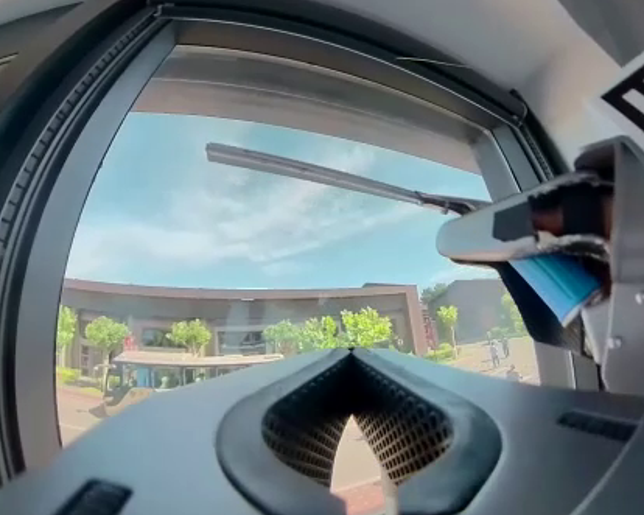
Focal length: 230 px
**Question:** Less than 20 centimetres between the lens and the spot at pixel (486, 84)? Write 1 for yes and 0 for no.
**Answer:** 0

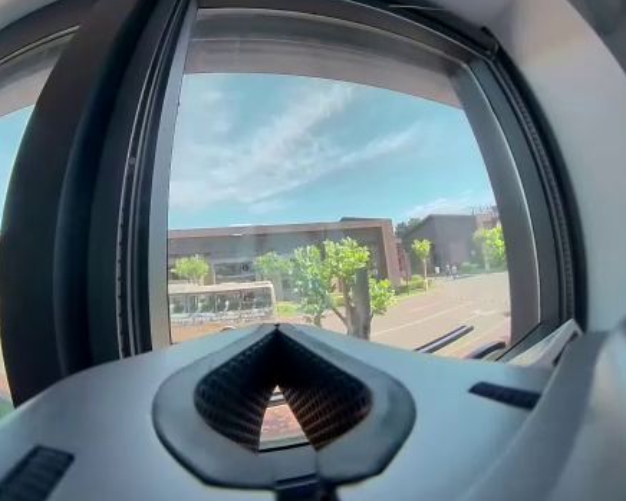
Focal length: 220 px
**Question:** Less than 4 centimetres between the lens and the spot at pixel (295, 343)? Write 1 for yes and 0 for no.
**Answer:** 0

